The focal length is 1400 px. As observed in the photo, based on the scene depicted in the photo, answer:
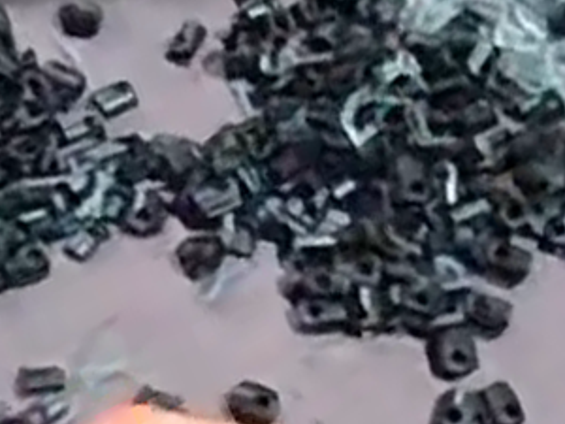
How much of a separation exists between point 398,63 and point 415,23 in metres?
0.023

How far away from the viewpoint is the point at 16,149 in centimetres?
46.5

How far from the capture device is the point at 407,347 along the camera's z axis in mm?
435

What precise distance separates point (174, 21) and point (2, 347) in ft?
0.443

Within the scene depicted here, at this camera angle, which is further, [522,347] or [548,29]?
[548,29]

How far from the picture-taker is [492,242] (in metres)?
0.451

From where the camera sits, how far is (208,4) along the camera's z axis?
505 millimetres

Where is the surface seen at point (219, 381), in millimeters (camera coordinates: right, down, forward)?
(-20, 53, 435)

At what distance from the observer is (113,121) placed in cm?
48.1

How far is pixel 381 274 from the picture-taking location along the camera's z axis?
0.443m

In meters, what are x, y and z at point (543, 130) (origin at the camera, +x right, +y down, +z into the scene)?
(0.088, -0.027, 0.473)

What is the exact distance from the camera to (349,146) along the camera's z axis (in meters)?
0.460

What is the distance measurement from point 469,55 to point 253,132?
82 mm

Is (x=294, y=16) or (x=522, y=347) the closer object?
(x=522, y=347)

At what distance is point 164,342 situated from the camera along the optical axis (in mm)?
441

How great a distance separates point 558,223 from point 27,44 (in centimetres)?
19.4

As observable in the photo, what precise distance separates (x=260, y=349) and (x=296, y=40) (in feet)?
0.389

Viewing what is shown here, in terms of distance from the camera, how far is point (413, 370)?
0.432 m

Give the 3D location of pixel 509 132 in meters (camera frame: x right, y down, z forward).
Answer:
(0.076, -0.026, 0.468)

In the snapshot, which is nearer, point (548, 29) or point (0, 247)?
point (0, 247)

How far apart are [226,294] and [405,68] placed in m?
0.101
